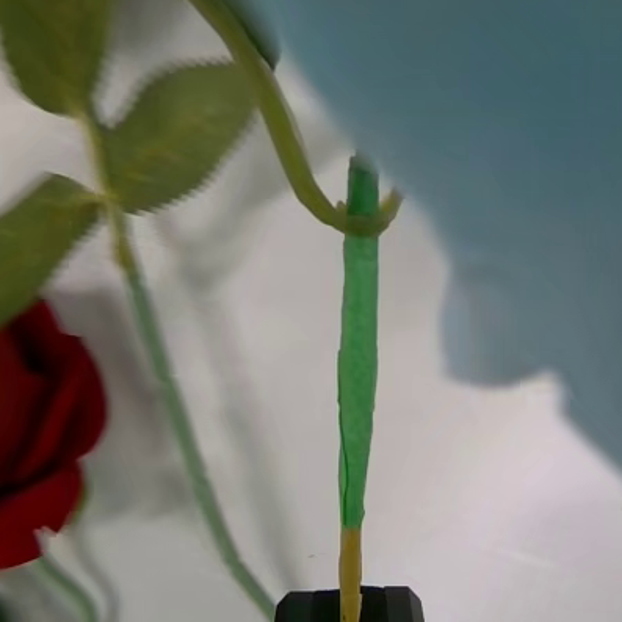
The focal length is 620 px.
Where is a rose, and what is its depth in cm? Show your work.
Position in the image: (32, 401)
Endpoints: (37, 303), (37, 556)
Size in the image = 556 - 303 = 253 px
Actual size ≈ 7.4 cm
Depth = focal length * actual size / size in the image = 620 * 7.4 / 253 = 18.1 cm
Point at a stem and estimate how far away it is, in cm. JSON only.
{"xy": [148, 321], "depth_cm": 21.1}
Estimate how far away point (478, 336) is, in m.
0.201
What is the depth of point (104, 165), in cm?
16.1
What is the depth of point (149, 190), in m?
0.171
